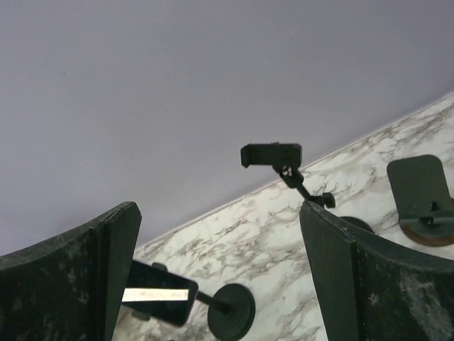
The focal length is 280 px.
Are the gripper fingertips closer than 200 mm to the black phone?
no
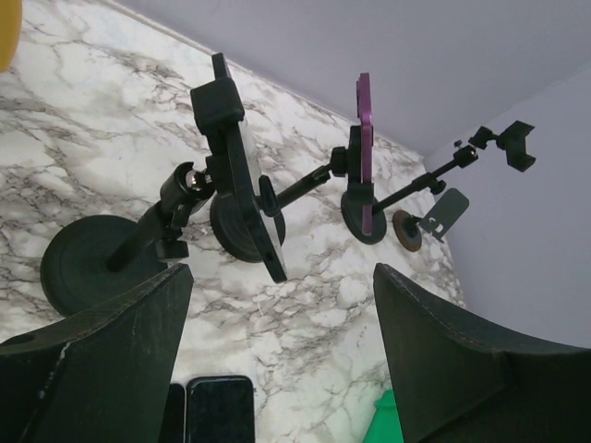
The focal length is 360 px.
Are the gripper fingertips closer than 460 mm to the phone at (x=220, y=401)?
yes
